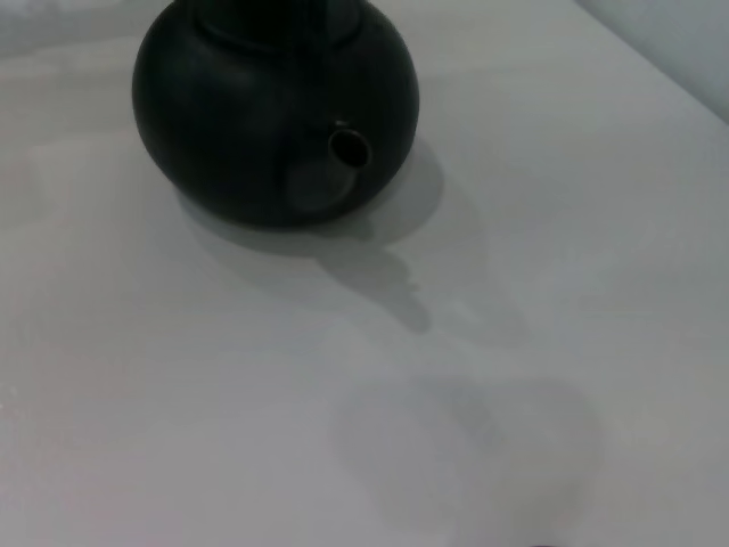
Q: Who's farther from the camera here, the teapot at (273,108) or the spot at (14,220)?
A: Comparing how far the teapot at (273,108) and the spot at (14,220) are from the camera, the farther is the spot at (14,220).
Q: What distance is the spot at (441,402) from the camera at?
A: The scene depth at the spot at (441,402) is 0.257 m.
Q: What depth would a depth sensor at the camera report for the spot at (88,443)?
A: The spot at (88,443) appears at a camera distance of 0.234 m.
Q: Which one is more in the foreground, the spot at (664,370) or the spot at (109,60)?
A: Between the spot at (109,60) and the spot at (664,370), the nearer to the camera turns out to be the spot at (664,370).
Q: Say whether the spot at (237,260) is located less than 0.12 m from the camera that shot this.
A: No.
